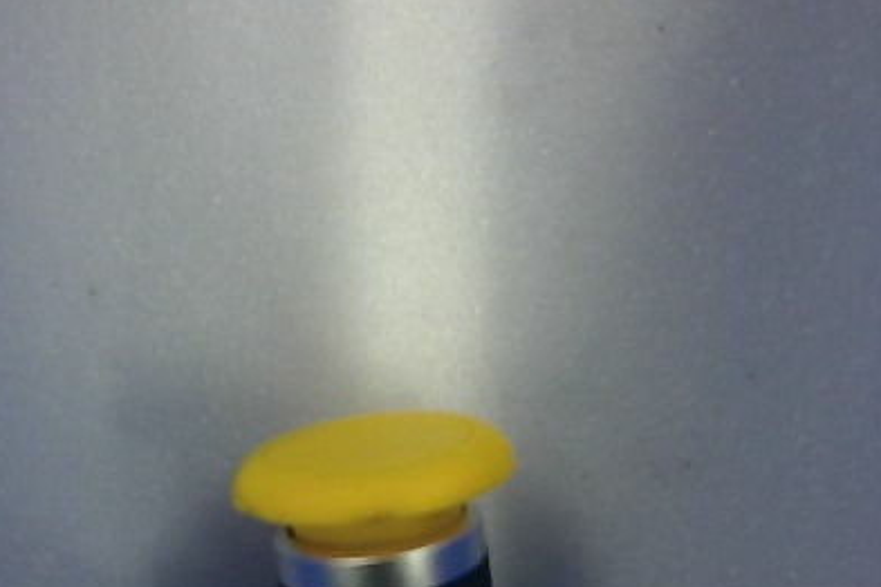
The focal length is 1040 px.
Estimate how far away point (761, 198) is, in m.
0.161
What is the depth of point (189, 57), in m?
0.157
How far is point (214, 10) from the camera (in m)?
0.156
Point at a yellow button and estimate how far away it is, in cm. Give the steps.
Location: (362, 485)
Endpoints: (236, 499), (514, 465)
Span in pixels = sqrt((514 - 236)^2 + (499 - 465)^2) = 280 px
Actual span ≈ 3.7 cm
Depth = focal length * actual span / span in pixels = 1040 * 3.7 / 280 = 13.7 cm
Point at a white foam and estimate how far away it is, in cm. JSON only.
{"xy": [597, 151], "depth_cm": 16.0}
